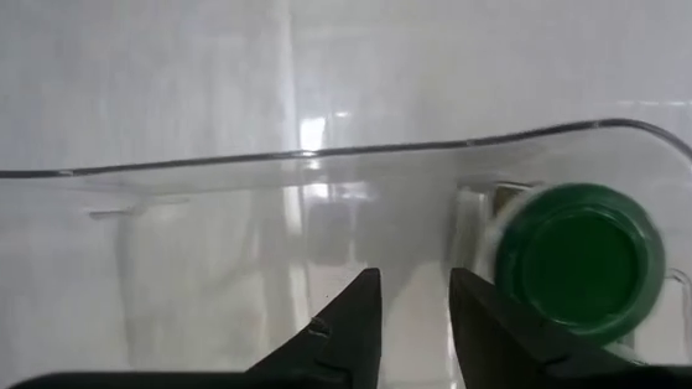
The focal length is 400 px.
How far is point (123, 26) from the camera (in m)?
0.21
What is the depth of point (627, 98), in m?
0.21
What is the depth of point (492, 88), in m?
0.21
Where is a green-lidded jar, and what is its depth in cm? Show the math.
Location: (579, 260)
Edges: (511, 217), (658, 295)
Size in pixels = sqrt((658 - 511)**2 + (295 - 217)**2) = 166 px
Real size ~ 4.4 cm
Depth = focal length * real size / size in pixels = 400 * 4.4 / 166 = 10.6 cm
